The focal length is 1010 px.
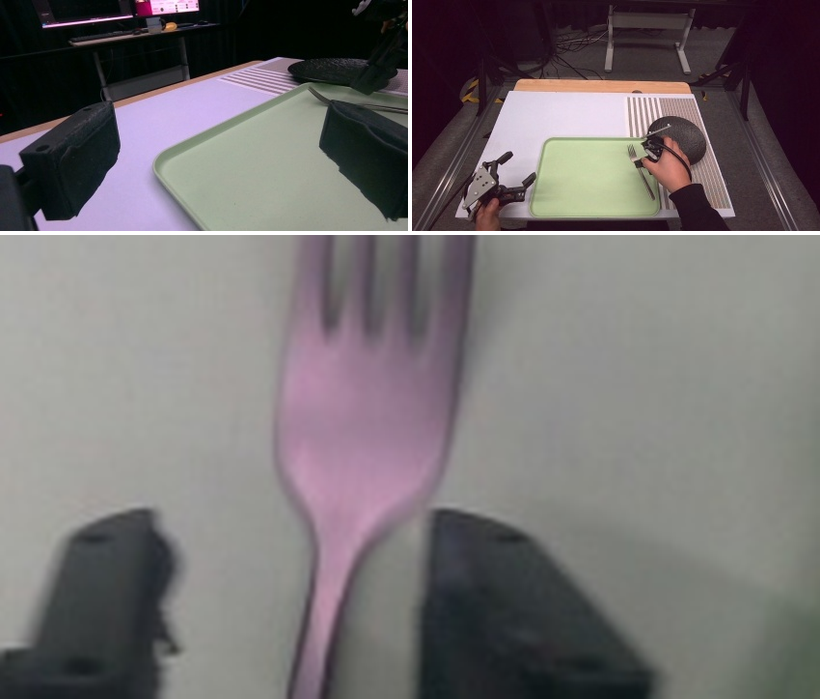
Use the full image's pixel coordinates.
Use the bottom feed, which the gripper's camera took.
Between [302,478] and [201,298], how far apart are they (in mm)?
31

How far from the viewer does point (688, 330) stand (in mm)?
143

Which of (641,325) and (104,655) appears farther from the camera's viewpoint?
(641,325)

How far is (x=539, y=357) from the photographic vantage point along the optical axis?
5.63 inches

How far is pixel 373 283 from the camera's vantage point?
0.477 feet

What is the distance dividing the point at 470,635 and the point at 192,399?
7.3cm

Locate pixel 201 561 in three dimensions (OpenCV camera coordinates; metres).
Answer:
(-0.029, 0.013, 0.139)

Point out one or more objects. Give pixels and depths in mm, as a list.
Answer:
- fork (358, 413): 142 mm

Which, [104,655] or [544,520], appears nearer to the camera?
[104,655]

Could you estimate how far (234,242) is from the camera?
0.148 m

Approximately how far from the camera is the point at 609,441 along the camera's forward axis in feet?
0.461

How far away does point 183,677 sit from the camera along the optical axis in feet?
0.446

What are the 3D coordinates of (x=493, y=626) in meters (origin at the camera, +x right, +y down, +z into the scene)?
(0.006, 0.013, 0.082)

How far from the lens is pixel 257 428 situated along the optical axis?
14.3 centimetres

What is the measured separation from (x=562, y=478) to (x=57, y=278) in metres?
0.079

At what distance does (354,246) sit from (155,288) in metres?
0.030

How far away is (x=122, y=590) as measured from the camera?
83 millimetres
